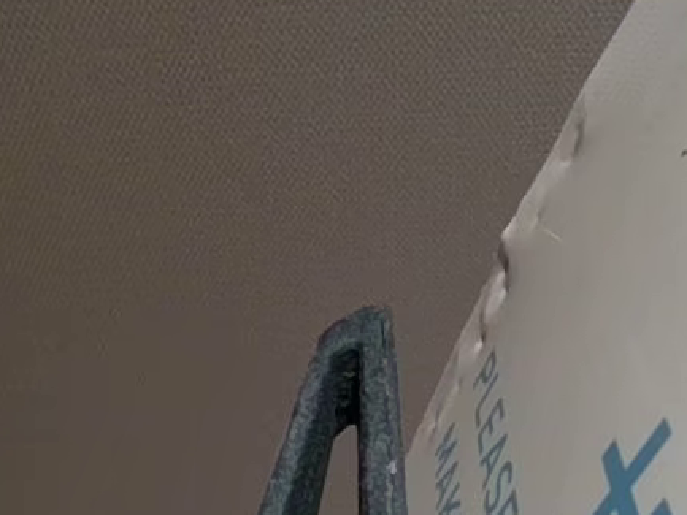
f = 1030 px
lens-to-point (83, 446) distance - 32 centimetres
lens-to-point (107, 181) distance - 26 centimetres
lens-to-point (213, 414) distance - 31 centimetres
